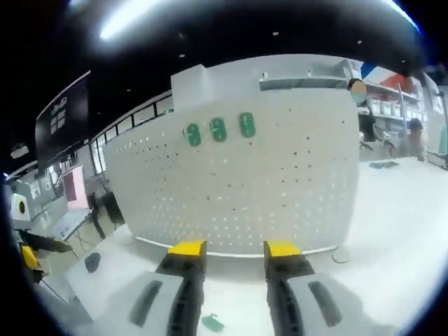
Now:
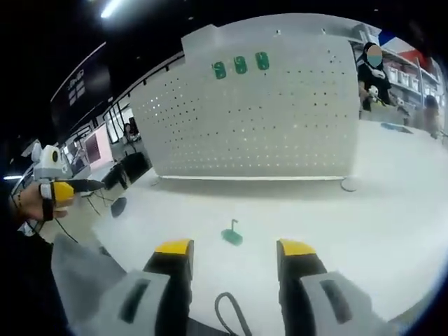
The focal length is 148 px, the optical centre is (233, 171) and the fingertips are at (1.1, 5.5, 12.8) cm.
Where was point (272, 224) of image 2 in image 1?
[257, 311]
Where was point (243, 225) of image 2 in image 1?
[225, 313]
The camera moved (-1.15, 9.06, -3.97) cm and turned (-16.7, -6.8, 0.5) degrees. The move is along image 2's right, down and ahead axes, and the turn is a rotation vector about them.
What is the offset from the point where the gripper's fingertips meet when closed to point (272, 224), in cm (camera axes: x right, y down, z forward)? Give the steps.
Match in image 1: (257, 311)
Lens distortion: too large to triangulate
Estimated depth ≈ 28.3 cm
Right of the camera ≈ 8.0 cm
Down from the camera ≈ 10.8 cm
Offset = (right, down, depth) − fingertips = (8.0, 10.8, 28.3) − (1.1, 5.5, 12.8) = (6.9, 5.3, 15.5) cm
Would closing now pinch that exact spot? no
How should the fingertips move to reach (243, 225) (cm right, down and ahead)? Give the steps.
Match in image 1: (225, 313)
Lens distortion: too large to triangulate
Estimated depth ≈ 29.8 cm
Right of the camera ≈ 2.2 cm
Down from the camera ≈ 11.4 cm
Offset = (right, down, depth) − fingertips = (2.2, 11.4, 29.8) − (1.1, 5.5, 12.8) = (1.1, 5.9, 17.0) cm
Would closing now pinch that exact spot? no
